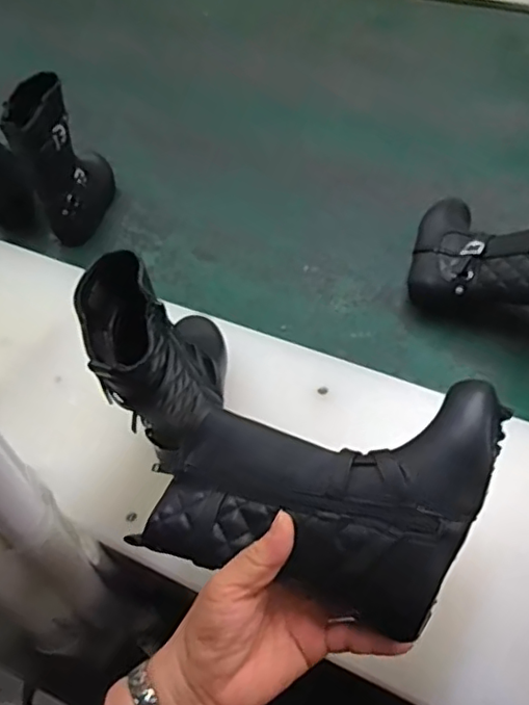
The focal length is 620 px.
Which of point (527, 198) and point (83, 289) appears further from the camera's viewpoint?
point (527, 198)

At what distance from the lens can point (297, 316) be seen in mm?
678

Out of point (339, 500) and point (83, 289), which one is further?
point (83, 289)

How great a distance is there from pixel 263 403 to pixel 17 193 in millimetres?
411

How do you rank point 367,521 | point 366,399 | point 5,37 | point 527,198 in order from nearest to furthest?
point 367,521 < point 366,399 < point 527,198 < point 5,37

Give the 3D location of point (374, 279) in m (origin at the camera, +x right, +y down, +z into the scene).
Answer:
(0.126, -0.081, 0.702)

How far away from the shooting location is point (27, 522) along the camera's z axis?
0.409 m

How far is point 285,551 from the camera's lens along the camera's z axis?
34.1 cm

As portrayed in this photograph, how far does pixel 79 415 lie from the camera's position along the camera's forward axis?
0.583m

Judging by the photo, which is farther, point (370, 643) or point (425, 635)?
point (425, 635)

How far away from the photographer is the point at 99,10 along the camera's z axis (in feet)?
4.102

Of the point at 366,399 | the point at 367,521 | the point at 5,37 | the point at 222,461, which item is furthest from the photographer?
the point at 5,37

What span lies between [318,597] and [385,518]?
0.064 m

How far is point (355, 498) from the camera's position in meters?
0.340

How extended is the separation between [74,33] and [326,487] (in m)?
1.159

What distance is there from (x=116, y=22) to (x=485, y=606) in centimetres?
122.3

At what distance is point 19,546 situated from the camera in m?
0.411

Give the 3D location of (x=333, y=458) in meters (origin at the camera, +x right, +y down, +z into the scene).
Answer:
(0.041, 0.063, 0.360)

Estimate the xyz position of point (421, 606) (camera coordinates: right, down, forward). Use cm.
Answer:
(8.4, 13.6, 31.9)

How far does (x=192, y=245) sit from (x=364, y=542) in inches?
20.59

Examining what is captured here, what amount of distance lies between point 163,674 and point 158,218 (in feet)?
1.932

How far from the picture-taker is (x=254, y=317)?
2.234ft

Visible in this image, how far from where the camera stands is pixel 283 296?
70.2cm
